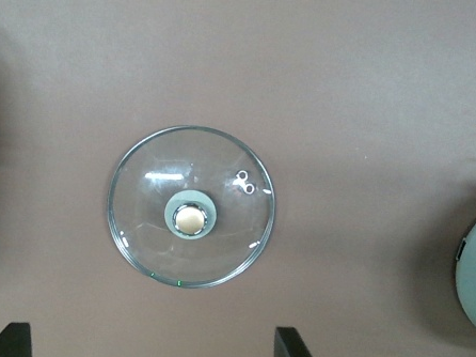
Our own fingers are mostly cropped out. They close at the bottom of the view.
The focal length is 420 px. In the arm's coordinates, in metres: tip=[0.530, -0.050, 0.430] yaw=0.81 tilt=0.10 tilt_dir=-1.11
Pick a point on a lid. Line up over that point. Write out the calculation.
Lid: pixel (191, 201)
Going straight down, the gripper lands at: (183, 180)
Error right in the picture: about 0.011 m
Error up in the picture: about -0.024 m
Picture right, in the arm's axes = (cos(yaw), sin(yaw)) = (cos(0.81), sin(0.81)) = (0.689, 0.724)
Picture up, in the arm's axes = (-sin(yaw), cos(yaw)) = (-0.724, 0.689)
Move = error right * picture right + error up * picture up = 0.011 * (0.689, 0.724) + (-0.024) * (-0.724, 0.689) = (0.025, -0.009) m
New position = tip + move = (0.530, -0.050) + (0.025, -0.009) = (0.555, -0.059) m
Distance to move = sqrt(0.025^2 + (-0.009)^2) = 0.027 m
Lined up to begin with (within 0.02 m)? 0.027 >= 0.02, so no
